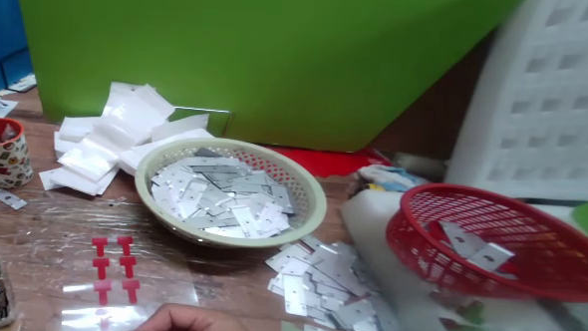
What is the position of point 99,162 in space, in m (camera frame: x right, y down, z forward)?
(-0.271, -0.016, 0.428)

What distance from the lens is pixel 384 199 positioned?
21.41 inches

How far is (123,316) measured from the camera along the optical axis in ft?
0.941

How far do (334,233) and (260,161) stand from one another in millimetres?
172

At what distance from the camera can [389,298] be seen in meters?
0.455

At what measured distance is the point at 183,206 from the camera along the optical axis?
387 mm

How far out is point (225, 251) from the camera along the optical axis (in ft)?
1.375

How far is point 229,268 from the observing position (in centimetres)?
40.2

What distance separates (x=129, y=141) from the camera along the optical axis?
1.529 feet

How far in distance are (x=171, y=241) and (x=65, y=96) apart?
37.6 cm

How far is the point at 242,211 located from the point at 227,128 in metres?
0.257

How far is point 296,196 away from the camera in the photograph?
18.76 inches

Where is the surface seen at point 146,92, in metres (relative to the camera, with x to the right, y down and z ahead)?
(-0.219, -0.167, 0.501)

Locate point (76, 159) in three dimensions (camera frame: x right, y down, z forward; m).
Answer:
(-0.297, -0.023, 0.405)

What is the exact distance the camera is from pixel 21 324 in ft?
0.737

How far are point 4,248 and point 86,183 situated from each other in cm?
16.7

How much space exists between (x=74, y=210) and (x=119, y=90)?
272 millimetres

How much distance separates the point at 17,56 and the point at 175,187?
0.568 m
